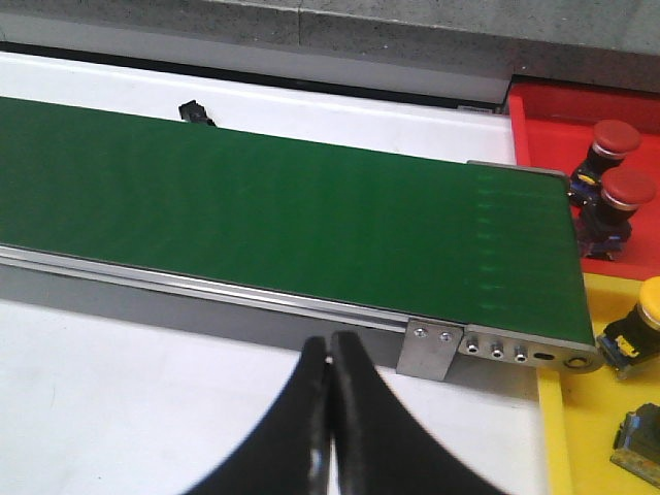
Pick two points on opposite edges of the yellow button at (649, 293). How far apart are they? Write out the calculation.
True size ≈ 2.4 cm
Edge pixels: (649, 278), (649, 316)
Apparent size = 316 - 278 = 38 px
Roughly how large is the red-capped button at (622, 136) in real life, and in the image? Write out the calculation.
True size ≈ 3.6 cm
Edge pixels: (594, 136), (639, 136)
Apparent size = 639 - 594 = 45 px
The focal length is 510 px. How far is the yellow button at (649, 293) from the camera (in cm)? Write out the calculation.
Distance = focal length × true size / apparent size = 510 × 2.4 / 38 = 32.2 cm
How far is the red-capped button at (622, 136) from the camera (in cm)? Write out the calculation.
Distance = focal length × true size / apparent size = 510 × 3.6 / 45 = 40.8 cm
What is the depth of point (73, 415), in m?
0.33
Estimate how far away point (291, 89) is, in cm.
58.0
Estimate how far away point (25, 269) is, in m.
0.34
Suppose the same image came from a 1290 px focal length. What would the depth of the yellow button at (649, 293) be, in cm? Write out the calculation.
Distance = focal length × true size / apparent size = 1290 × 2.4 / 38 = 81.5 cm
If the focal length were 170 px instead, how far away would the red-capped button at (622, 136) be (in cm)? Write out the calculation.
Distance = focal length × true size / apparent size = 170 × 3.6 / 45 = 13.6 cm
